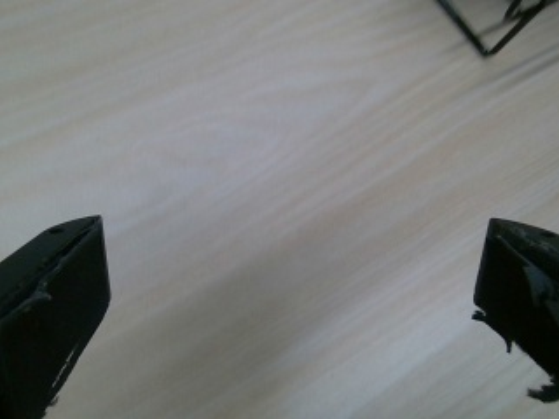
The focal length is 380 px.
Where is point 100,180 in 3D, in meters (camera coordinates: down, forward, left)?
(-0.014, 0.176, 0.086)

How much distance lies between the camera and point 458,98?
220 millimetres

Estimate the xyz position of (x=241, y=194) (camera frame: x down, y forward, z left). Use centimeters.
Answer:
(-0.7, 18.4, 1.9)

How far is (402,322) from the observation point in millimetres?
178

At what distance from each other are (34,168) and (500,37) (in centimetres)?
27.3

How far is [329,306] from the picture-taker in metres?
0.17

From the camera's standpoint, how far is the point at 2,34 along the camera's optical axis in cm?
19.0

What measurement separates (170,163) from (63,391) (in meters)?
0.11

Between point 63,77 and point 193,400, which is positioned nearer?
point 193,400

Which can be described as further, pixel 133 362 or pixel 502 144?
pixel 502 144

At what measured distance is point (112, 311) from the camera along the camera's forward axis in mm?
159

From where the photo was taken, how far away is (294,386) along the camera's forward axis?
16.2cm

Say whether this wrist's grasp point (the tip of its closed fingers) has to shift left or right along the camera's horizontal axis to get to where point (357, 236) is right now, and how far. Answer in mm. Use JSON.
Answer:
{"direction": "right", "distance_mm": 35}

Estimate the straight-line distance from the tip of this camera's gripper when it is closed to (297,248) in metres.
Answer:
0.07

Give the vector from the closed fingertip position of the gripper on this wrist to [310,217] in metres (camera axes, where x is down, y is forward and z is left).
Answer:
(-0.004, 0.072, -0.012)

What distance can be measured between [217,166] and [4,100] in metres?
0.11

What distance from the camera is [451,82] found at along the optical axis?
0.729 feet

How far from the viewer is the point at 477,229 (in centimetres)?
19.7

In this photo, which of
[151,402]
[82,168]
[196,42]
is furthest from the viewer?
[196,42]

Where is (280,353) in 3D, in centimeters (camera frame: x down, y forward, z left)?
(6.3, 16.5, 0.0)

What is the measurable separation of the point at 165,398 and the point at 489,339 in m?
0.15

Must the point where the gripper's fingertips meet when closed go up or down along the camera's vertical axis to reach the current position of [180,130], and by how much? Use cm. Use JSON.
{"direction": "up", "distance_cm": 4.8}

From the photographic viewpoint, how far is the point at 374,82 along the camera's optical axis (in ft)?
0.70

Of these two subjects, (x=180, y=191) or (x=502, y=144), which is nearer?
(x=180, y=191)

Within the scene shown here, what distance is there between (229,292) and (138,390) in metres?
0.05

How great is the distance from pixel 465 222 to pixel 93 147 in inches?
7.47

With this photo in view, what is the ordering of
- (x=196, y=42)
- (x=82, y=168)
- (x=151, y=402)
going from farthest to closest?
(x=196, y=42), (x=82, y=168), (x=151, y=402)
